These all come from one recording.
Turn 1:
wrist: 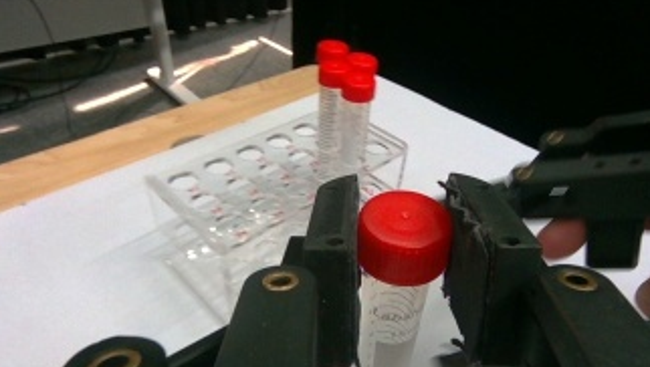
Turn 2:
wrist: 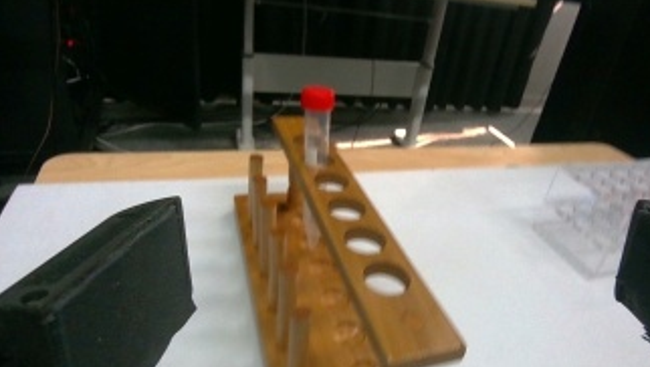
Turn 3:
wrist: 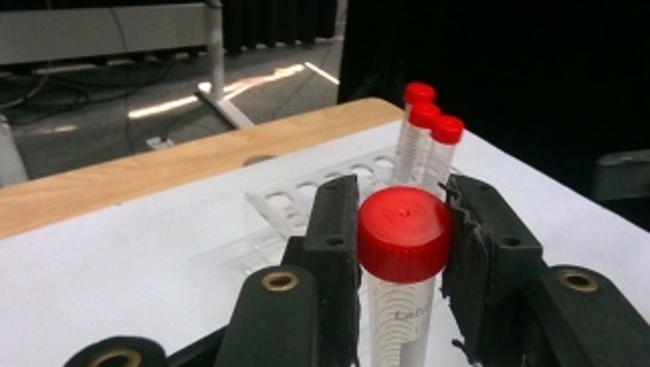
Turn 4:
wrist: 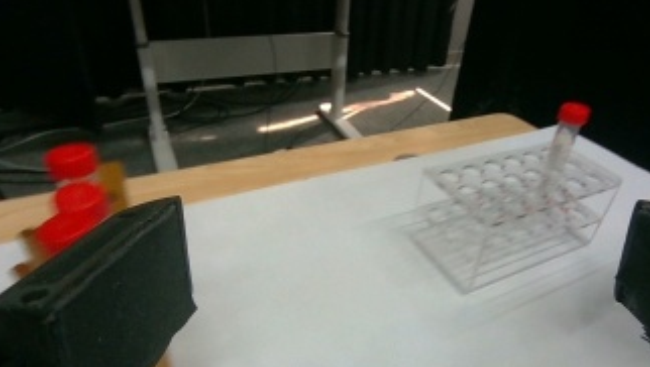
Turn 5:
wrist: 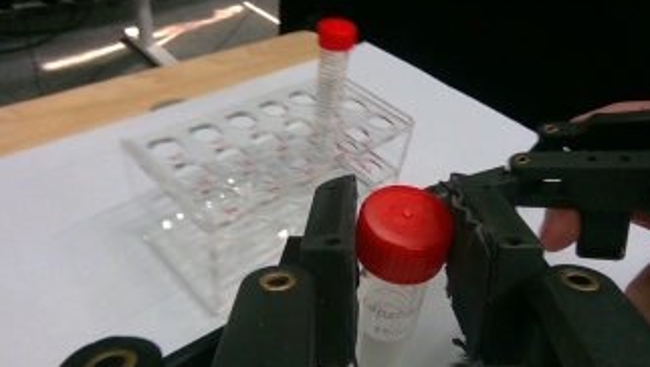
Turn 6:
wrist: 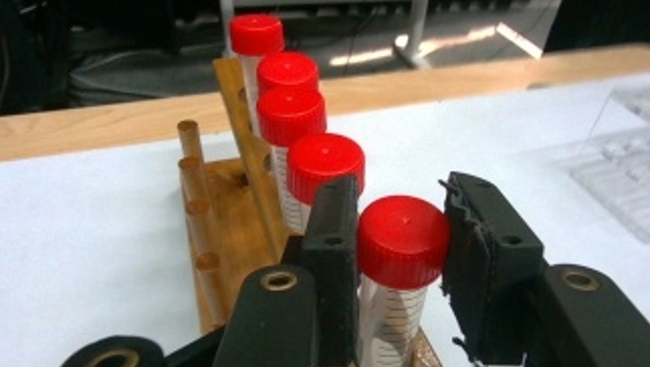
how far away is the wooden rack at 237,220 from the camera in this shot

258 millimeters

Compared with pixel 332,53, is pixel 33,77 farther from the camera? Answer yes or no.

no

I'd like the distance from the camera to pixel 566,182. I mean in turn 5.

149 millimeters

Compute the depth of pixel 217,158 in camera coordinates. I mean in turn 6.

326 millimeters

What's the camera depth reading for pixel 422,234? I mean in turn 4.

392 millimeters

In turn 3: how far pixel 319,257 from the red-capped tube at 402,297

28 millimeters

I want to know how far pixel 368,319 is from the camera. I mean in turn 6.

97 millimeters

